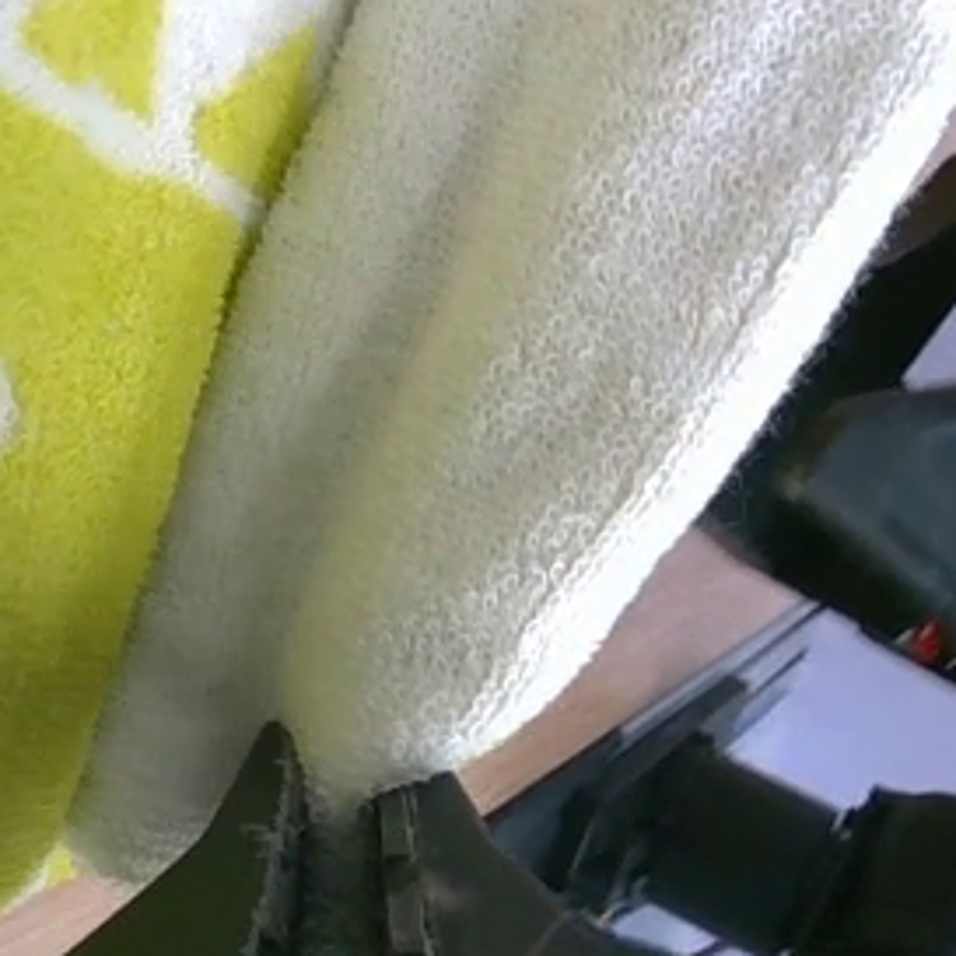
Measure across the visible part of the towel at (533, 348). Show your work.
Actual size: about 5.5 cm
Edges: (263, 238), (749, 436)
Apparent size = sqrt((749 - 263)^2 + (436 - 238)^2) = 525 px
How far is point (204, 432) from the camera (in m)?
0.15
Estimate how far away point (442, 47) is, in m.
0.14
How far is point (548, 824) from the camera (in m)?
0.42
